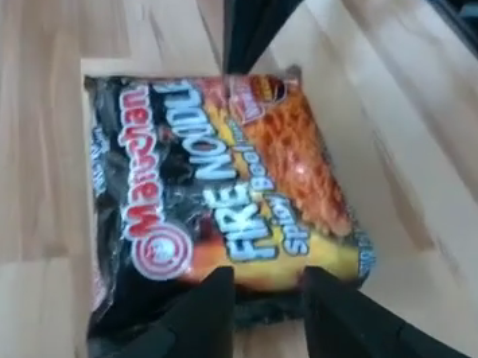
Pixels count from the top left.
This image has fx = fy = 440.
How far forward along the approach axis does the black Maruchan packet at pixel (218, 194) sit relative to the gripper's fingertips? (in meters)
0.079 meters
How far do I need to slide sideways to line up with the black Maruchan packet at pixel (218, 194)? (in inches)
0.7 inches to the left
